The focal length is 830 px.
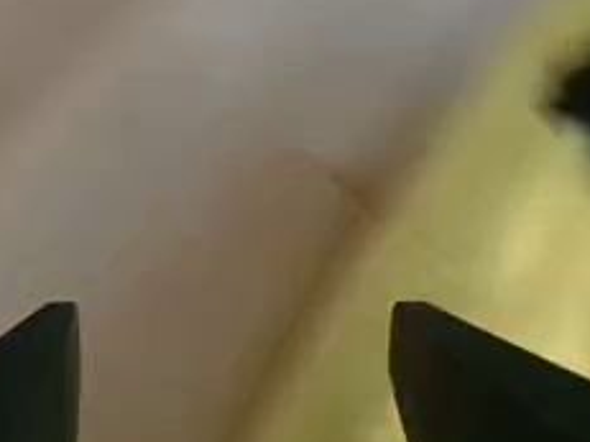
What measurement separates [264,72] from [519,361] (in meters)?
0.125

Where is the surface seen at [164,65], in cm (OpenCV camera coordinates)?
(-3.0, -3.6, 19.0)

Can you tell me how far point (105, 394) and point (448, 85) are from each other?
0.123 metres

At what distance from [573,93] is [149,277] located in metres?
0.092

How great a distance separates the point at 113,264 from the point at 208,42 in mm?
61

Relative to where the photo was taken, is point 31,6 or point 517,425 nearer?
point 517,425

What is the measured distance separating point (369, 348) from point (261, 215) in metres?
0.037

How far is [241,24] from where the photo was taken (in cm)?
20.3

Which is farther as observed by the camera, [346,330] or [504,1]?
[504,1]

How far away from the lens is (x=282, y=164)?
7.73 inches

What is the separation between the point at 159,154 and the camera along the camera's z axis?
0.599 ft

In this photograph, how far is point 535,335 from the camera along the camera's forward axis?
7.72 inches

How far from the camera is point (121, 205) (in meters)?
0.175

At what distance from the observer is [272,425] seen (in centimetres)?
17.5

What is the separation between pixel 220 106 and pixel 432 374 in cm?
11.0

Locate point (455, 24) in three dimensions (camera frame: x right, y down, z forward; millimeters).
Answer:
(43, -54, 235)

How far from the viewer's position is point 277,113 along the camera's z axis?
0.200m

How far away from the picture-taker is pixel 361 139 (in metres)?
0.209

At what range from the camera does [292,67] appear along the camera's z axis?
206 millimetres

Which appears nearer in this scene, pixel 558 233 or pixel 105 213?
pixel 105 213

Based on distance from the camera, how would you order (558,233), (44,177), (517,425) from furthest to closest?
(558,233), (44,177), (517,425)

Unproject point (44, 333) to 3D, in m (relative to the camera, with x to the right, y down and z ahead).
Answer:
(-0.028, 0.012, 0.089)

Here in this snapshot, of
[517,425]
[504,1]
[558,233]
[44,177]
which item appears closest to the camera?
[517,425]
